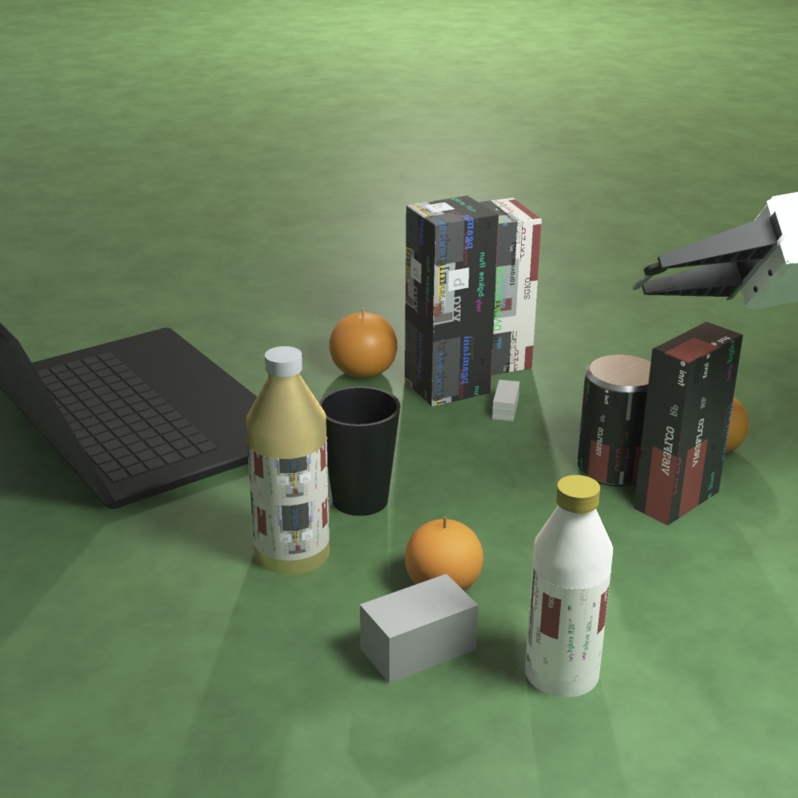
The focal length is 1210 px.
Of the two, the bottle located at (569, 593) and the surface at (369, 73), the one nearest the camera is the bottle located at (569, 593).
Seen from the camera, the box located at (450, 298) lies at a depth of 126 centimetres.
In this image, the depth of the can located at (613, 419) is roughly 114 centimetres.
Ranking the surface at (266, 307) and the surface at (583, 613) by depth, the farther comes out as the surface at (266, 307).
